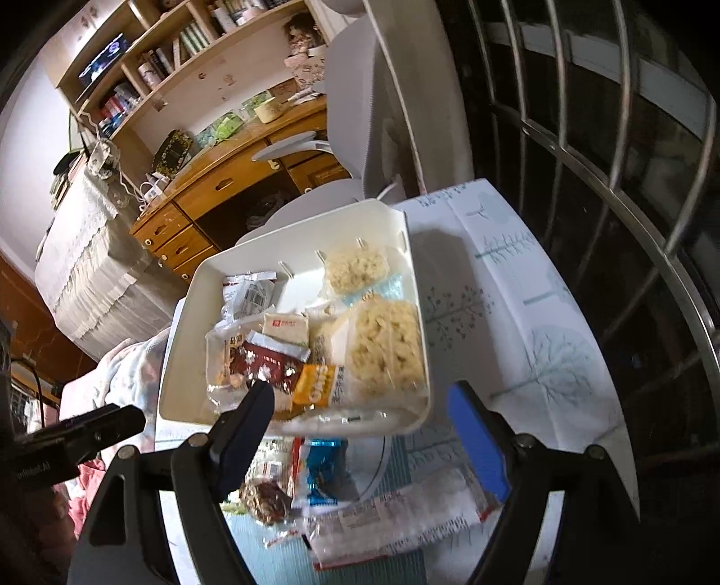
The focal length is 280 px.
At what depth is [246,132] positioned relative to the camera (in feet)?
2.96

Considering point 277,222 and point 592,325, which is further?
point 277,222

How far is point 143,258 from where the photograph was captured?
113.2 centimetres

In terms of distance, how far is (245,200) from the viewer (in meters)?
1.48

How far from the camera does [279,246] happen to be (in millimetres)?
367

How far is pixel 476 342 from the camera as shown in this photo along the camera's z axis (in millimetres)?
275

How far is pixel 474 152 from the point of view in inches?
23.63

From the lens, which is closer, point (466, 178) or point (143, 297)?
point (466, 178)

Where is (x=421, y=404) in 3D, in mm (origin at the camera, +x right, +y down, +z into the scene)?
(44, 69, 190)

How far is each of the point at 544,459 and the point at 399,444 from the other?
0.688 ft

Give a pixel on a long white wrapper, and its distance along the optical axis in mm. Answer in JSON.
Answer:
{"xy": [405, 513], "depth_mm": 175}

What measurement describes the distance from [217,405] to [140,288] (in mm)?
1341

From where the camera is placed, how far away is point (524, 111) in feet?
1.13

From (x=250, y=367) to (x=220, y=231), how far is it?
120.4cm

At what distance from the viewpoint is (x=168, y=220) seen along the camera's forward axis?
0.99 metres

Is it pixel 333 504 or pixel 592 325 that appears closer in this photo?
pixel 333 504

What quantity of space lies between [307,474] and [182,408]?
0.624ft

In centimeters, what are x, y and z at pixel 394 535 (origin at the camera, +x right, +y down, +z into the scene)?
(2.6, 18.1, 16.5)
